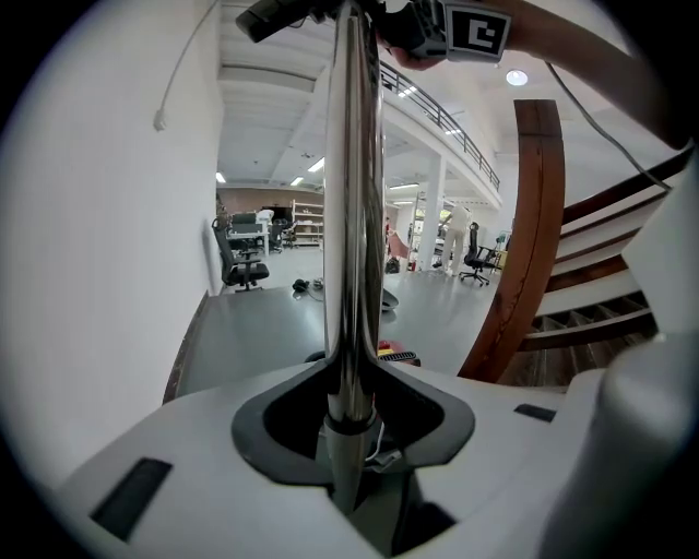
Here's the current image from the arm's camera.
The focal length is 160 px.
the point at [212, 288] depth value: 65.1 inches
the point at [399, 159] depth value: 139.0 inches
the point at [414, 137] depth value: 81.9 inches
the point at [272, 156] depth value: 138.7 inches
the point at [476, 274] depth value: 112.6 inches
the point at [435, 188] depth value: 109.7 inches
